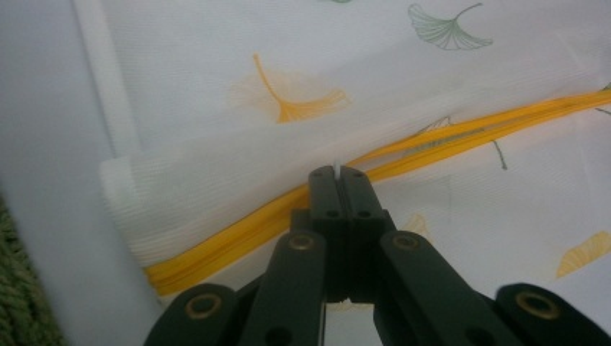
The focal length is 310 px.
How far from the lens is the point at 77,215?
9.9 cm

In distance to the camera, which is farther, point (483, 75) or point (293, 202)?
point (483, 75)

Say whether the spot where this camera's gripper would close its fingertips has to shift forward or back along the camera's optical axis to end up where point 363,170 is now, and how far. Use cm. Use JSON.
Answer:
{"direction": "forward", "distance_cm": 4.7}

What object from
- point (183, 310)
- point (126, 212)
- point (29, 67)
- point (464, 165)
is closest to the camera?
point (183, 310)

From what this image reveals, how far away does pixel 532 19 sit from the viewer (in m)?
0.232

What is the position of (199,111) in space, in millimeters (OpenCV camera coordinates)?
(-44, -26, 130)

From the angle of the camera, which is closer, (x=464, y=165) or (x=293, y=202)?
(x=293, y=202)

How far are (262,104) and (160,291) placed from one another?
0.088m

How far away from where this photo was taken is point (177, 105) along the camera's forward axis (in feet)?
0.413

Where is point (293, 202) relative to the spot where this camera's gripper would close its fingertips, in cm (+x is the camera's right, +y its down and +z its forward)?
(-1.5, 0.5, 1.8)

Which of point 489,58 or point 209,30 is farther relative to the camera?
point 489,58

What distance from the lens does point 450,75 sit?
0.621 feet

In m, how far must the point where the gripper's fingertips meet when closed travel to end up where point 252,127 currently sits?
0.050

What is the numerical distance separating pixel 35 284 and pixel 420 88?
19.0 centimetres

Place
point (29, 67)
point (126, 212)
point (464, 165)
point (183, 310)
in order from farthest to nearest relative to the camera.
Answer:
1. point (464, 165)
2. point (29, 67)
3. point (126, 212)
4. point (183, 310)

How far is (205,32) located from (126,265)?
10.7 cm

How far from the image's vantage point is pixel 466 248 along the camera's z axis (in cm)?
17.7

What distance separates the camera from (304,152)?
141mm

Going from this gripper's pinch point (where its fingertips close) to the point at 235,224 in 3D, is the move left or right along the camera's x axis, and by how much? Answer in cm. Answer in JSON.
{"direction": "left", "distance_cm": 3.6}

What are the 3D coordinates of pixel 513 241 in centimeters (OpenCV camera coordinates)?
(12.5, 4.1, 18.7)

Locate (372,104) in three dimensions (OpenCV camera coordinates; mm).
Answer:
(36, -37, 167)

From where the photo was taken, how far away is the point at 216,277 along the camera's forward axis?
0.111 metres

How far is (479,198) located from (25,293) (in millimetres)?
213

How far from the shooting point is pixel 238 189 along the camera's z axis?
0.393ft

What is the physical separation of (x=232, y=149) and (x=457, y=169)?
0.128m

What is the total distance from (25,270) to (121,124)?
0.192 ft

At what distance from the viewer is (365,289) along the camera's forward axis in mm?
80
